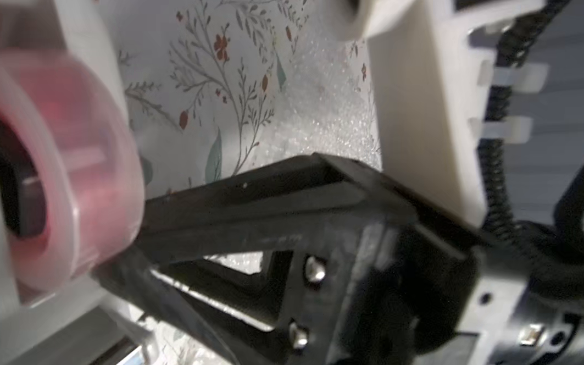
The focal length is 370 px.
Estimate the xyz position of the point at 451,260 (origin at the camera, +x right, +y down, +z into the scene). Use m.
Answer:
(0.036, 0.017, 0.087)

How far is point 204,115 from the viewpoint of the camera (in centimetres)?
19.9

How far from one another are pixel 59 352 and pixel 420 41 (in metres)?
0.124

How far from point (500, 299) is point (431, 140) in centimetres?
4.6

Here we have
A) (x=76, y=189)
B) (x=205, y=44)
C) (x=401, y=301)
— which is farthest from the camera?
(x=205, y=44)

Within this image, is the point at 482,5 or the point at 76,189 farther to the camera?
the point at 482,5

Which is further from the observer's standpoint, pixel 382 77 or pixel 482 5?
pixel 382 77

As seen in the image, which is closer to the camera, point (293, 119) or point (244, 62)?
point (244, 62)

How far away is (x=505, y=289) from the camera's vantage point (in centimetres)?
8.2

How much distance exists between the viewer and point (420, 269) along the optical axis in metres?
0.094

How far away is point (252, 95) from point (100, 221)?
17.5 cm

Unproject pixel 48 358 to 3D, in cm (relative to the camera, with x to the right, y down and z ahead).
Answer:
(-6.7, 4.5, 8.9)

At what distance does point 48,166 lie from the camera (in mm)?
68

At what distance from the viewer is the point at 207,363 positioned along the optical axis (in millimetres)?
194

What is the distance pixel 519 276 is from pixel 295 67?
23.2cm

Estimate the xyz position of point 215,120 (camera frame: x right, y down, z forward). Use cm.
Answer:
(-4.3, -3.1, 20.7)

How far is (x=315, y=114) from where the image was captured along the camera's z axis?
1.044 ft

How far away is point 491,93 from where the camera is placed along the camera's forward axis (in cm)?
12.8

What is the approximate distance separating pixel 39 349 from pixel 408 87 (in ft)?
0.410

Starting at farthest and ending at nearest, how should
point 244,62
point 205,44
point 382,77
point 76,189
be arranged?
point 244,62, point 205,44, point 382,77, point 76,189

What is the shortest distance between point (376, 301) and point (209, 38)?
6.30 inches

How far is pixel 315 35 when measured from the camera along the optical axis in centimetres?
31.4

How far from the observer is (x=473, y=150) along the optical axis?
105 mm
